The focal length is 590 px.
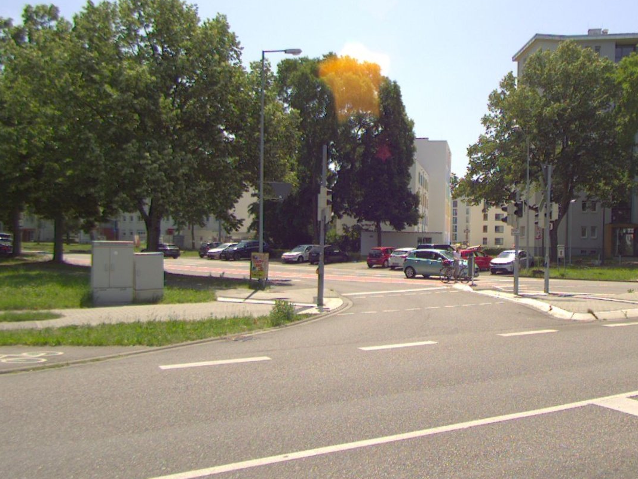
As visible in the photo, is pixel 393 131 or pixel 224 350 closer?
pixel 224 350

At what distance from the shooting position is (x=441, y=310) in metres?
13.6

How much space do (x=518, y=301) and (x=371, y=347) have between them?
8827 millimetres

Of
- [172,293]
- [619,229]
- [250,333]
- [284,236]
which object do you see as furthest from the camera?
[284,236]

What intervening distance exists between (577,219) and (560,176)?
16.2 m

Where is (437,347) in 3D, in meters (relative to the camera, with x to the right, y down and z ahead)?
(1.80, 1.57, 8.72)

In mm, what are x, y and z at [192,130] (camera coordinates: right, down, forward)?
(-5426, -4580, 26609)

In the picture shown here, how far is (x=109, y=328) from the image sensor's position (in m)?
10.8

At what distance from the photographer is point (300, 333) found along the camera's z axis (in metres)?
10.3

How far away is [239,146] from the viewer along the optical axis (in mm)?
27866

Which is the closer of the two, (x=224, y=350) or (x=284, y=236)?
(x=224, y=350)

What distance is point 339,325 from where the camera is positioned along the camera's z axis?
37.5 ft

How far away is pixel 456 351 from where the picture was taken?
327 inches

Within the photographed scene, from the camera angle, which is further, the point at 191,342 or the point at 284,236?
the point at 284,236

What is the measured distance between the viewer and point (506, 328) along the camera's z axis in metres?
10.6

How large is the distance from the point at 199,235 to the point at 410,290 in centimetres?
6146

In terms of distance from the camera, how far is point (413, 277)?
88.7 feet

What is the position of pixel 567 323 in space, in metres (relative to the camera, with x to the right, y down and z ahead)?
(4.94, 1.61, 11.18)

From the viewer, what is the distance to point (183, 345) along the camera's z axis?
9326 mm

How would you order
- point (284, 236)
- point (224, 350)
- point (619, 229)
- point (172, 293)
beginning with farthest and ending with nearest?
point (284, 236) > point (619, 229) > point (172, 293) > point (224, 350)

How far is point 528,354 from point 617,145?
148ft

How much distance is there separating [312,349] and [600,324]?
6.14 m

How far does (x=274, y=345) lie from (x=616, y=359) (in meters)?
4.88
